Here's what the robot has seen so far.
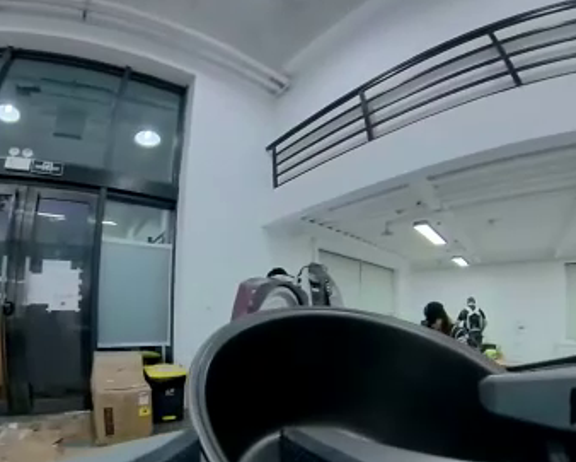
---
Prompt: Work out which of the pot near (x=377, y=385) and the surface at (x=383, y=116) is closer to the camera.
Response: the pot near (x=377, y=385)

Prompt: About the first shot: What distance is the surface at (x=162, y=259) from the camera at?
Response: 2.86 m

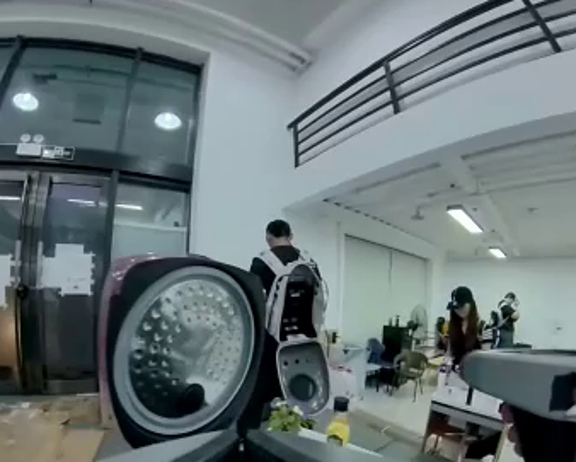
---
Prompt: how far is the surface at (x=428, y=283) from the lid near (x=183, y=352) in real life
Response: 6.82 m

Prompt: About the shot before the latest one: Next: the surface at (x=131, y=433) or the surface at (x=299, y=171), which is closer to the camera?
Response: the surface at (x=131, y=433)

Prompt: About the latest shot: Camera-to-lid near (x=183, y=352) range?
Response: 0.28 m

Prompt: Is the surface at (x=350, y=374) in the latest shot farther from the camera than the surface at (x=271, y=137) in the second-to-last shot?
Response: no

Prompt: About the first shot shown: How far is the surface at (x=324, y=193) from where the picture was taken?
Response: 3.02 m

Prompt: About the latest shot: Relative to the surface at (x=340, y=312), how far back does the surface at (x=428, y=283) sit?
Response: 2.17 m

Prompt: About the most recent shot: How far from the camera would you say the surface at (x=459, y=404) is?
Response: 1.44 m

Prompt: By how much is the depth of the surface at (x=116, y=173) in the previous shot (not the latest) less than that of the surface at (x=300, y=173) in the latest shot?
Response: 0.73 m

